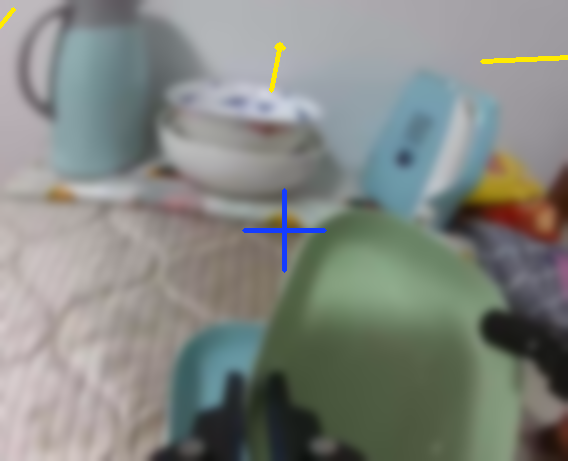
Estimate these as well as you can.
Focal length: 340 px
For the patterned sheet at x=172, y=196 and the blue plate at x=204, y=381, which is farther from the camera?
The patterned sheet
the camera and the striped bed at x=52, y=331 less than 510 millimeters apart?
Yes
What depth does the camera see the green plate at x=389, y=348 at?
151 millimeters
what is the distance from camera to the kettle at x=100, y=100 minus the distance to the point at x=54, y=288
69 millimeters
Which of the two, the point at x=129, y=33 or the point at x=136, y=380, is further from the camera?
The point at x=129, y=33
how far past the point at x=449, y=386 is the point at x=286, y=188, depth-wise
212 millimeters
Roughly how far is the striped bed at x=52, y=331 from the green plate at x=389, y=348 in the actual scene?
242 millimeters
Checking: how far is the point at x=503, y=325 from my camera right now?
144 millimeters
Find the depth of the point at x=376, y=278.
167 millimeters
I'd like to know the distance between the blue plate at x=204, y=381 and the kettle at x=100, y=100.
304 millimeters
